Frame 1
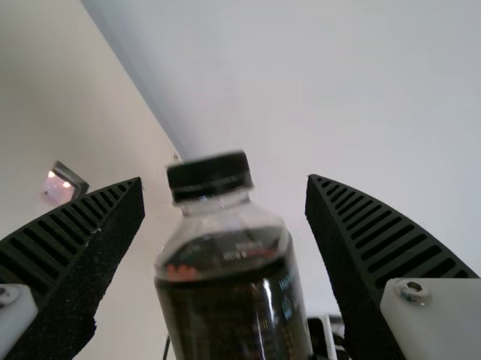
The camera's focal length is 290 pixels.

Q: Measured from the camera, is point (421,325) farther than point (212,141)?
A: no
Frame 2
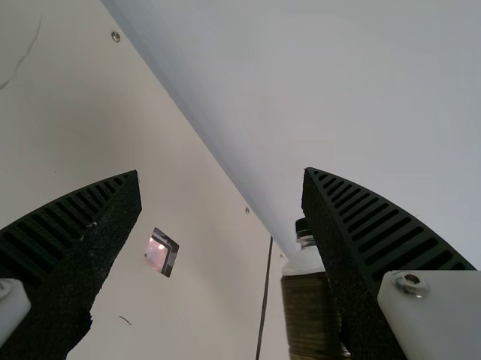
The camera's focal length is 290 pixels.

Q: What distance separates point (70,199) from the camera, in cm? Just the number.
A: 10.3
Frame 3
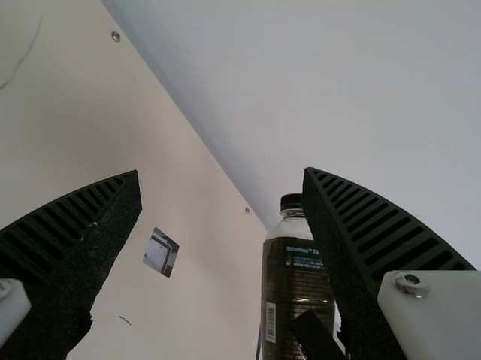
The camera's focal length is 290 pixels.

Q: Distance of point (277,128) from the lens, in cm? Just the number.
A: 56.1
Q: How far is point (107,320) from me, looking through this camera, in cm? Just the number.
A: 34.2
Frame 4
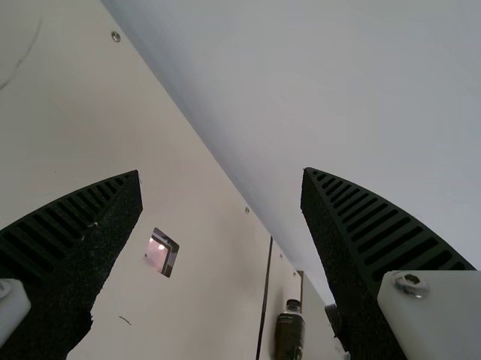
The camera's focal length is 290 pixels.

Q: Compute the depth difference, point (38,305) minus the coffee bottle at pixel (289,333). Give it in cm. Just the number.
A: -62.7
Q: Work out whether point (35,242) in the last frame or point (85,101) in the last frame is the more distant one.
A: point (85,101) in the last frame
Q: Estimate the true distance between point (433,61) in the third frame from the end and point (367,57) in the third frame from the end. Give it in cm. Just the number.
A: 9.5
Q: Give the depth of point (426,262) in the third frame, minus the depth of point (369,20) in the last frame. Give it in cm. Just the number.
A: -31.7
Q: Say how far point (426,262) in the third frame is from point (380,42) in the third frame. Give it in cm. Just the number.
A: 42.8
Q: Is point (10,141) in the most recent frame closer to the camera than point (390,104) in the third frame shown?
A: yes
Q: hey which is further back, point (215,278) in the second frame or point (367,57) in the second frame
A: point (215,278) in the second frame
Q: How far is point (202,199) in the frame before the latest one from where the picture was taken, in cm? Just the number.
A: 55.4
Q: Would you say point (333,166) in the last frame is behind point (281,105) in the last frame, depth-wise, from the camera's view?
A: yes
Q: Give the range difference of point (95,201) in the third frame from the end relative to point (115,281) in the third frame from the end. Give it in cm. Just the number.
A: -25.3
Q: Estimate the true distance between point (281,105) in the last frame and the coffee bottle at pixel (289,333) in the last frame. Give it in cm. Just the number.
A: 53.4
